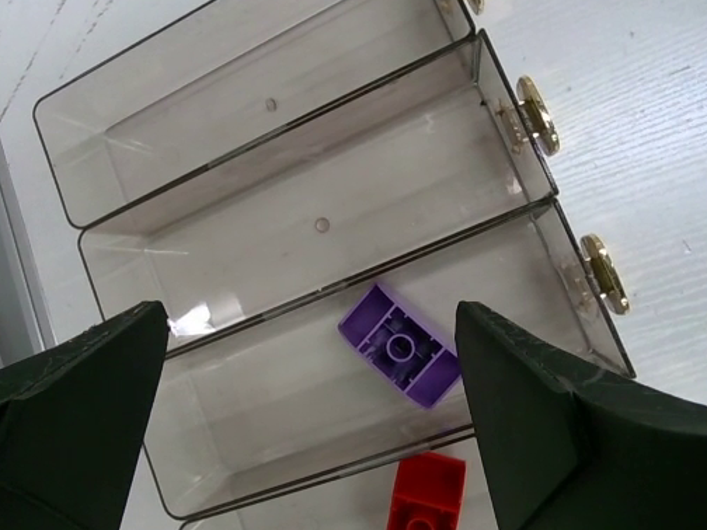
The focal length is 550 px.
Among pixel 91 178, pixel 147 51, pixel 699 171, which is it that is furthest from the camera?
pixel 91 178

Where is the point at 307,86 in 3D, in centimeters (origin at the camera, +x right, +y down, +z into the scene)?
(-2.7, -10.5, 31.8)

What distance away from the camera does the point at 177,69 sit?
33.2 cm

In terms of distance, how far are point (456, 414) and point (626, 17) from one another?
0.734 ft

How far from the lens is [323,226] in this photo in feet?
1.04

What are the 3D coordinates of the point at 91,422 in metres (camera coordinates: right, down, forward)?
(-0.050, 0.030, 0.103)

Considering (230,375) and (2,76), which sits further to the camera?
(2,76)

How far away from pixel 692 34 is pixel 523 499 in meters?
0.28

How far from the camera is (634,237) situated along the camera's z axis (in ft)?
0.93

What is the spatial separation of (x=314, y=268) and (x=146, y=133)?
139mm

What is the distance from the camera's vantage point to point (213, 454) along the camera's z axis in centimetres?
32.8

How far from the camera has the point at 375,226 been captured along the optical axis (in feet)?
1.02

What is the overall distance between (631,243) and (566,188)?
0.04 meters

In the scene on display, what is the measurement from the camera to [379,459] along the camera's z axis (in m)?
0.25

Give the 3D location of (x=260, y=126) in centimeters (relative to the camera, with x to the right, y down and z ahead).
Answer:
(-5.6, -8.3, 32.5)

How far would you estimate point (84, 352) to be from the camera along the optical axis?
10.2 cm

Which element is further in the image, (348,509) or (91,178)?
(91,178)

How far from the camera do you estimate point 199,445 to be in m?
0.33

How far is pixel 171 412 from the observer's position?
12.65 inches

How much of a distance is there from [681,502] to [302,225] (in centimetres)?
27.3

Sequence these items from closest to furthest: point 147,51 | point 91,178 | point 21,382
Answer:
point 21,382
point 147,51
point 91,178

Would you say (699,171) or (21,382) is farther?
(699,171)

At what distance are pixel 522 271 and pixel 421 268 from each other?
5.3 cm
